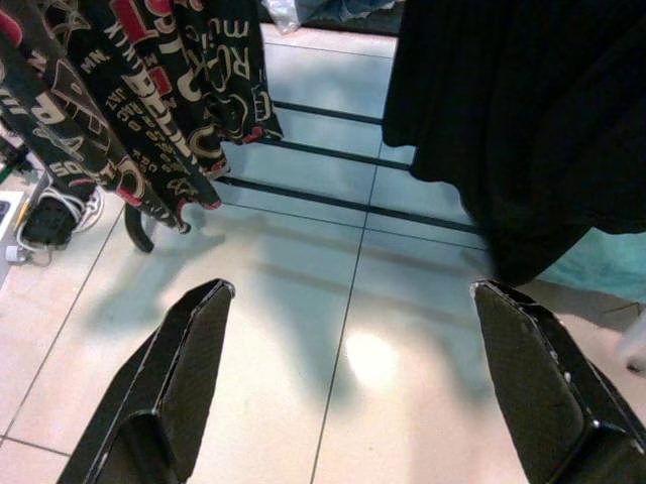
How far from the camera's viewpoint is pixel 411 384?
2.457ft

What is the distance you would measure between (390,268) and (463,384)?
25.7 cm

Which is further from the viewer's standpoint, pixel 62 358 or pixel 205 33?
pixel 62 358

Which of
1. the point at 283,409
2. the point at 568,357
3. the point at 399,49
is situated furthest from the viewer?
the point at 283,409

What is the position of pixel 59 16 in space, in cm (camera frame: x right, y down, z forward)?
(-25.8, -21.7, 39.7)

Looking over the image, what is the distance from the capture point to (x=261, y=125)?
76.7 centimetres

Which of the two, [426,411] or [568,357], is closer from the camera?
[568,357]

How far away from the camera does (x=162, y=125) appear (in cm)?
54.1

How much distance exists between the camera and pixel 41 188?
91.7cm

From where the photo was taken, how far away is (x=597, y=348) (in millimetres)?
767

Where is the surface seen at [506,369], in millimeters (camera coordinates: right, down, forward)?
(42, 30, 94)

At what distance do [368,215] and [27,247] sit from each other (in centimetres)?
72.3

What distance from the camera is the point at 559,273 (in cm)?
73.3

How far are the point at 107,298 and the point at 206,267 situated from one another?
20.9 cm

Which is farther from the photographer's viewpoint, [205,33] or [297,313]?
[297,313]

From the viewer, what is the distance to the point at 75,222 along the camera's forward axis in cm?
90.8

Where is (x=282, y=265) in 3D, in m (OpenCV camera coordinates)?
(-0.091, 0.053, 0.856)

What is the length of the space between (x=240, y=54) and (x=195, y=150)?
167 millimetres

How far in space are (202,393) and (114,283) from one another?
2.866 ft

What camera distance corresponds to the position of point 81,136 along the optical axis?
1.432 ft

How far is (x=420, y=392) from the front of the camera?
2.435ft

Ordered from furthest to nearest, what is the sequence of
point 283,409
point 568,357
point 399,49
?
point 283,409, point 399,49, point 568,357

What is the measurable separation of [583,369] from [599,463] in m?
0.015
